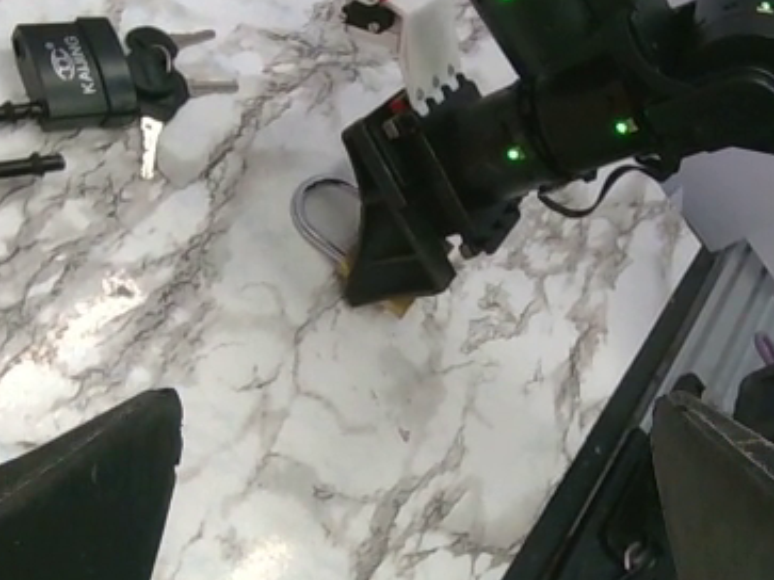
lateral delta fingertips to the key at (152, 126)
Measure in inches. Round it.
Should be 6 inches to the left.
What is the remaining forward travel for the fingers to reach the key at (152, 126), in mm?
296 millimeters in the pointing direction.
